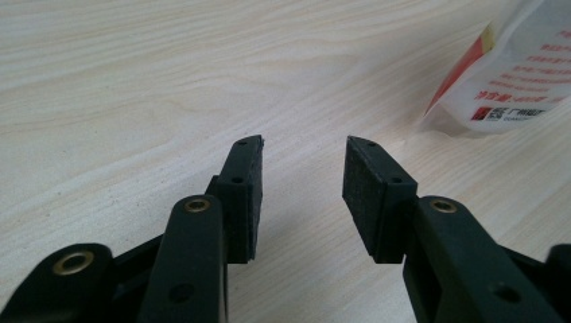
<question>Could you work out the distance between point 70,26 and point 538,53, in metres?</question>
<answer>0.22 metres</answer>
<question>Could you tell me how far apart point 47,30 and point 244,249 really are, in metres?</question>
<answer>0.17 metres</answer>
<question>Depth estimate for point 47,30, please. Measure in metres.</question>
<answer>0.16 metres</answer>
